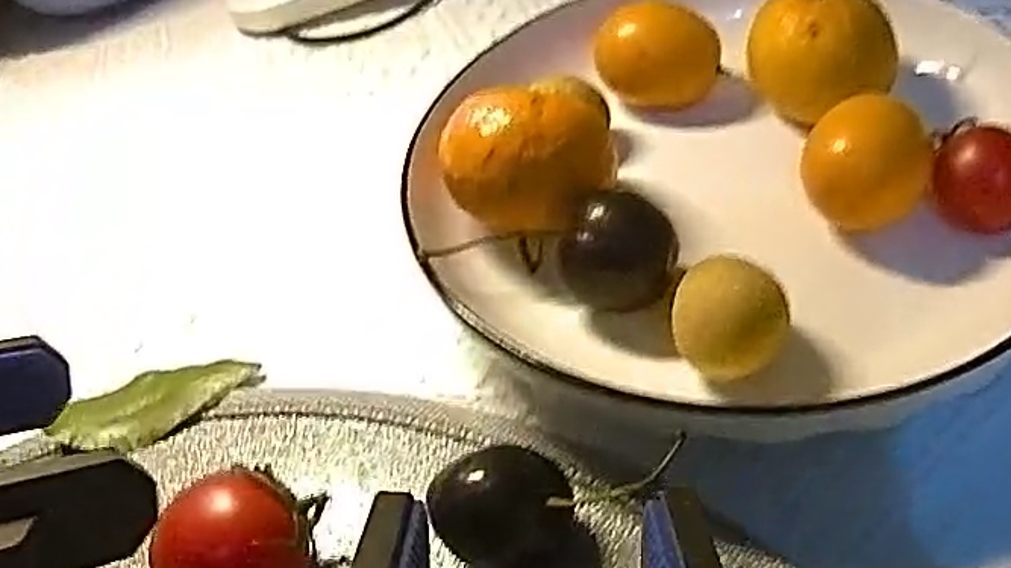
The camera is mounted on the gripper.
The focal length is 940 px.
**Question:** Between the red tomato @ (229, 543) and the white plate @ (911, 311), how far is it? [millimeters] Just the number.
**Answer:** 157

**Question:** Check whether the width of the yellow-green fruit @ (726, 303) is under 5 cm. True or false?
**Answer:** True

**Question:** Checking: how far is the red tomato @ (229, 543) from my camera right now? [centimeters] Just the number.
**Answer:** 16.6

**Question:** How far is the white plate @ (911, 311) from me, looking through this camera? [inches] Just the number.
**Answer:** 8.1

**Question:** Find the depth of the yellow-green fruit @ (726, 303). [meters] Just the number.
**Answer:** 0.191

